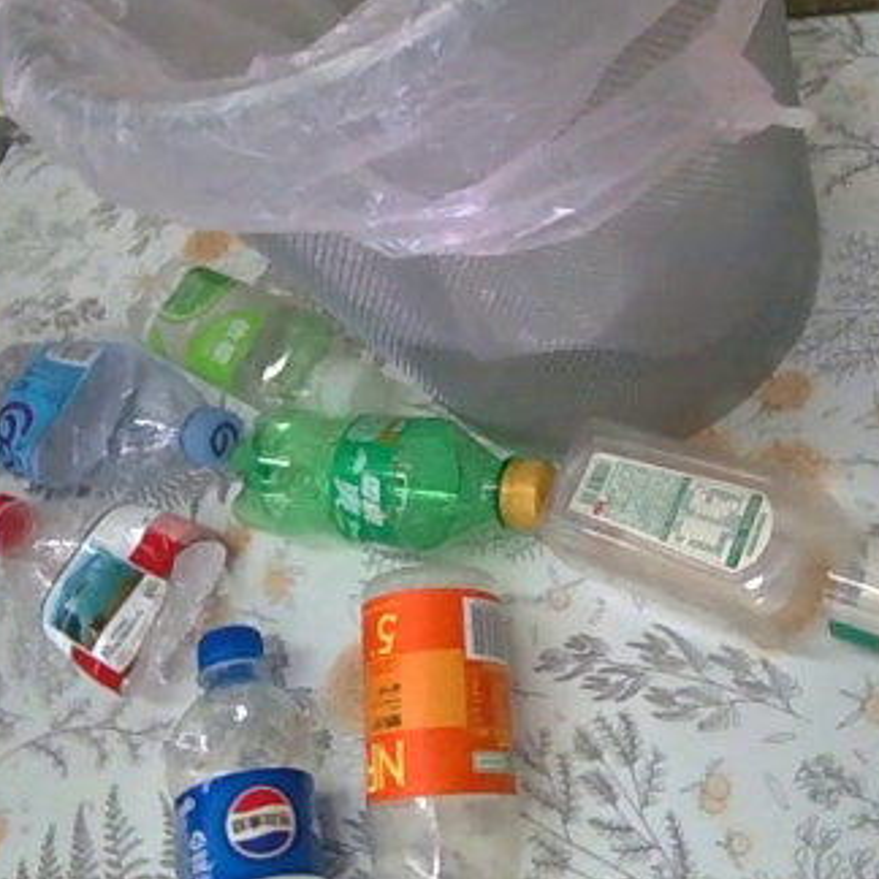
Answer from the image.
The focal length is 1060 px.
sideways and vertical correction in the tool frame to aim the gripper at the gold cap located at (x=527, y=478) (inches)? Right: 1.3 inches and down: 7.4 inches
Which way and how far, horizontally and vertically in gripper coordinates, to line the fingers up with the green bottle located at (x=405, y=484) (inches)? Left: 0.8 inches and down: 7.7 inches
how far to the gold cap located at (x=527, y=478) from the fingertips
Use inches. 14.1 inches
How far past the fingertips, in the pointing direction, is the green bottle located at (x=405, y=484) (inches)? 12.2 inches
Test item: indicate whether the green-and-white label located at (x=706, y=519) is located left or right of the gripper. Right
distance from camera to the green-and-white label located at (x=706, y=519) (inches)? 15.3 inches
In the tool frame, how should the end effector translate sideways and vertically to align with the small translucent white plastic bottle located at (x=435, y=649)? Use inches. Left: 0.2 inches and down: 8.7 inches
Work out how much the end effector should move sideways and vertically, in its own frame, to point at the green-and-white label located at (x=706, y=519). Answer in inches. Right: 3.7 inches and down: 6.6 inches
